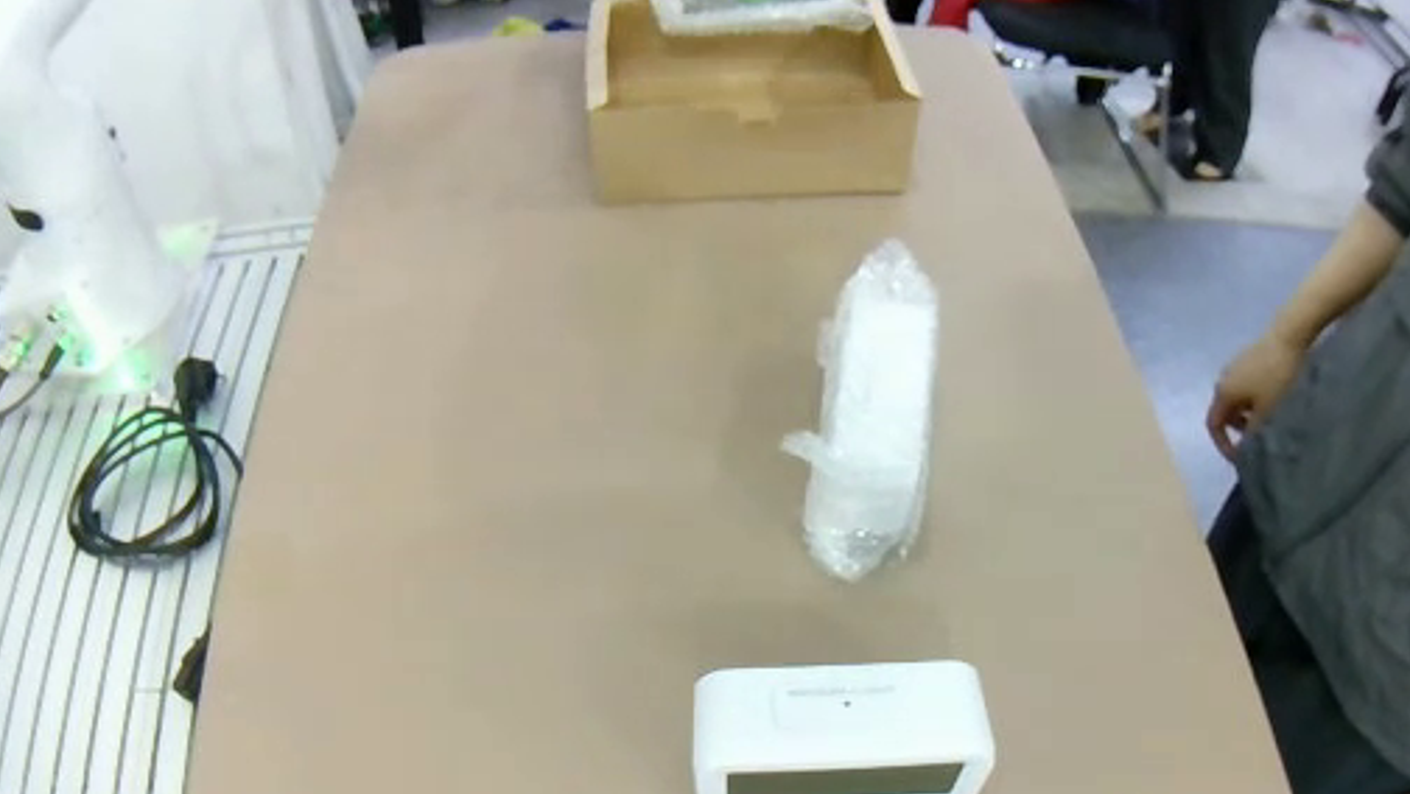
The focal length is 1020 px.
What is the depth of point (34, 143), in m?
0.568
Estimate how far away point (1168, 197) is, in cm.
239.6
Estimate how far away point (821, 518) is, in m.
0.555
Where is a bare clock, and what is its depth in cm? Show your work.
Location: (846, 742)
Opposite edges: (694, 745), (990, 734)
Span in the image = √((990 - 694)² + (745 - 734)²) = 296 px
Actual span ≈ 13.1 cm
Depth = focal length · actual span / span in the image = 1020 · 13.1 / 296 = 45.1 cm
